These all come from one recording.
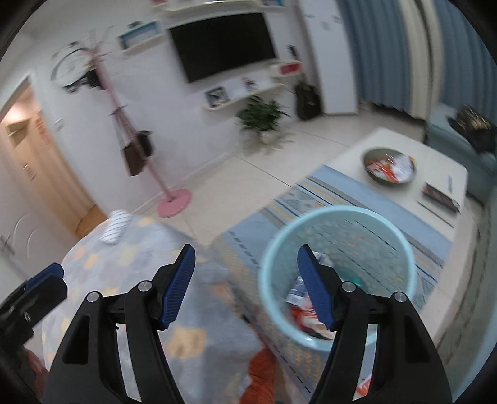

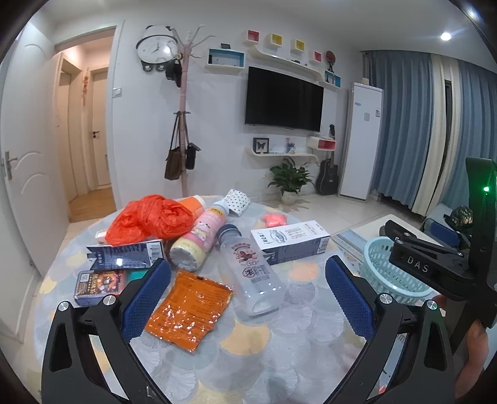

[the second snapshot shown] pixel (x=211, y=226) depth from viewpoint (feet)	1.0
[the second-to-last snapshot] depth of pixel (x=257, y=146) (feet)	6.8
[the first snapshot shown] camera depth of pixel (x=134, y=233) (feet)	1.1
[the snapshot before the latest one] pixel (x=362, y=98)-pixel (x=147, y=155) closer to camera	pixel (x=147, y=155)
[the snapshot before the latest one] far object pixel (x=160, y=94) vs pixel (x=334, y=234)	pixel (x=160, y=94)
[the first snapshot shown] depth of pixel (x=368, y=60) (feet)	5.1
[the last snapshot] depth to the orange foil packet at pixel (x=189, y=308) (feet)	0.7
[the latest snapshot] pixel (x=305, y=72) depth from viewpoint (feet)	6.1
